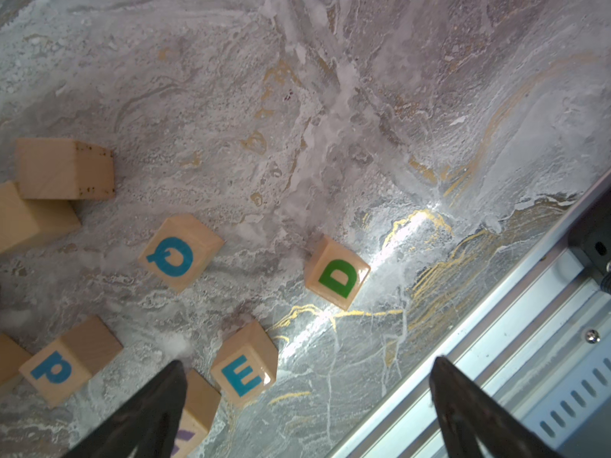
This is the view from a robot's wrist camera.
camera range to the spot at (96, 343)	164 mm
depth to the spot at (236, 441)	191 mm
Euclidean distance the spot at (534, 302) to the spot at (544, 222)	56 mm
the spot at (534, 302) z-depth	191 mm
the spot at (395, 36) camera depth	165 mm
